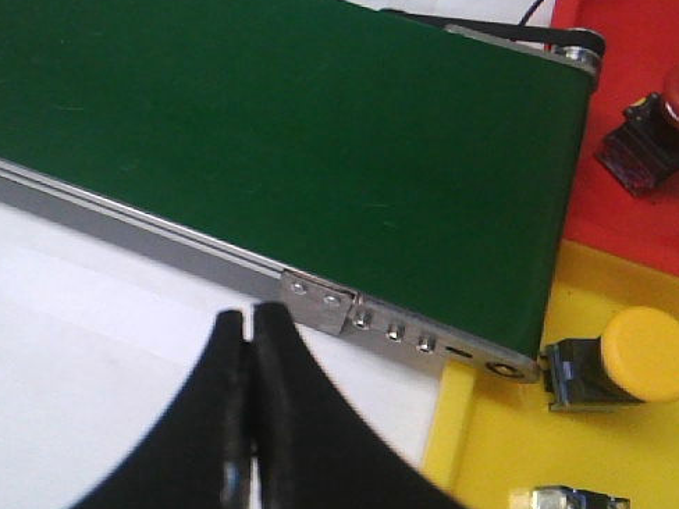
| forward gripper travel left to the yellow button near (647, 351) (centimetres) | 12.9 |
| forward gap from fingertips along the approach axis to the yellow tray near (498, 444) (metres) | 0.162 |
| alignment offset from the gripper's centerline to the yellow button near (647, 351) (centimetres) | 15.6 to the right and 8.9 down |
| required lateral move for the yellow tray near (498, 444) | right |
